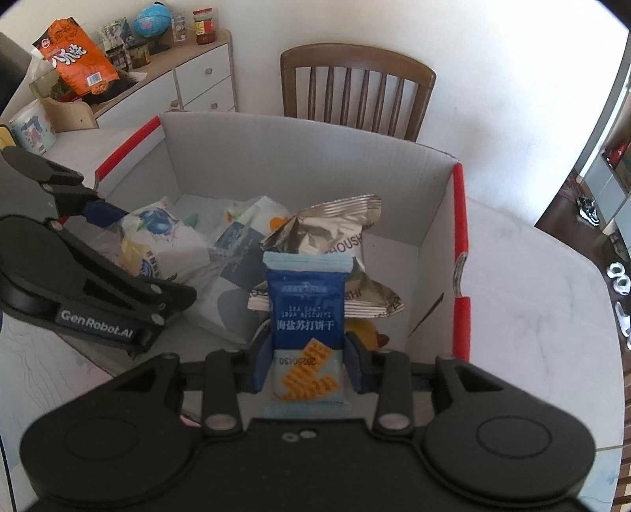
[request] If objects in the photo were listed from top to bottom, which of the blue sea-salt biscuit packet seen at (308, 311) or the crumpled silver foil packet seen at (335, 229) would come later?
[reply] the blue sea-salt biscuit packet
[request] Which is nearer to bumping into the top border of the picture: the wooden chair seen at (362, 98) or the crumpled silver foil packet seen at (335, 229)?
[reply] the wooden chair
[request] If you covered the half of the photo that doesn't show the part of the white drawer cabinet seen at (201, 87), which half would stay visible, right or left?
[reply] left
